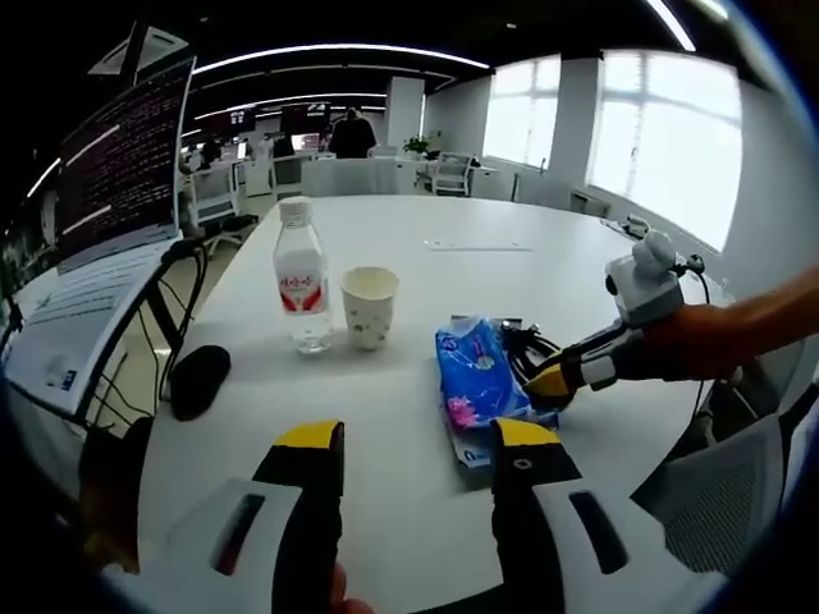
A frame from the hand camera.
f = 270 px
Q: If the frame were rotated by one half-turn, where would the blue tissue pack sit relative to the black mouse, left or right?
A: left
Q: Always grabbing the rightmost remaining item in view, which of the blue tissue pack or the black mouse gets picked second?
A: the black mouse
